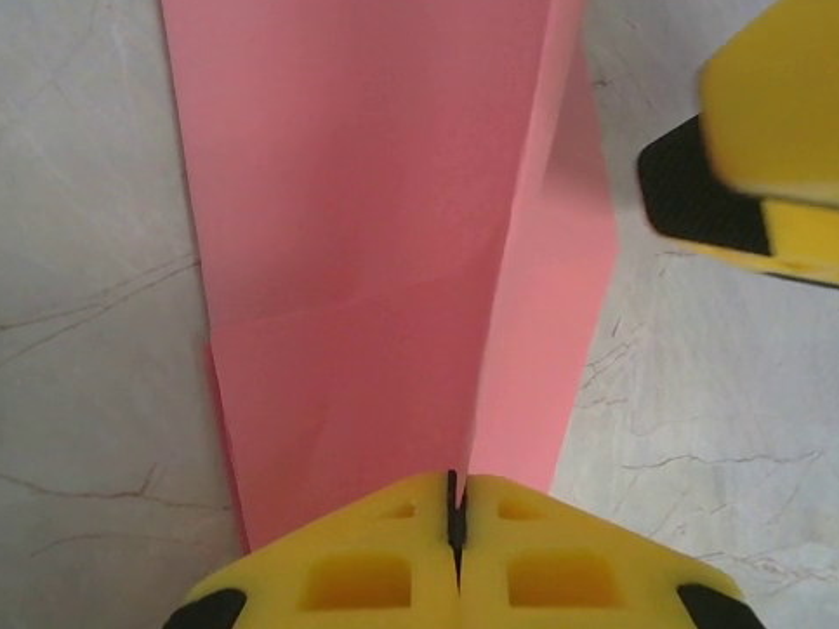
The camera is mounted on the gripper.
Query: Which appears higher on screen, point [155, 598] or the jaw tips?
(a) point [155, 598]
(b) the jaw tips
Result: b
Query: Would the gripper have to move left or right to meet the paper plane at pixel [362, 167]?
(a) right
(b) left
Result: b
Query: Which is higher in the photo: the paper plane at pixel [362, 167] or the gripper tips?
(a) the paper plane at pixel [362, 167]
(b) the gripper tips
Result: a
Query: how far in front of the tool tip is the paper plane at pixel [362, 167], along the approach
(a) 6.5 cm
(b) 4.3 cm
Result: b
